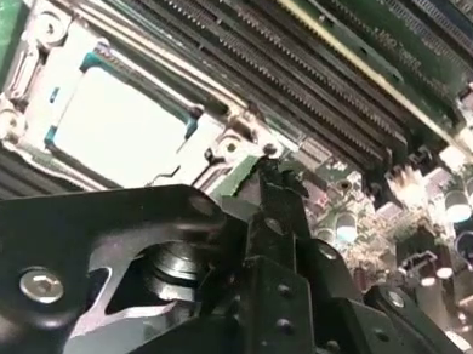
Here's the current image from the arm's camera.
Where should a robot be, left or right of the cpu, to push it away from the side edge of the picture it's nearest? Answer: left
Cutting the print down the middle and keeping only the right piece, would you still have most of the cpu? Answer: no
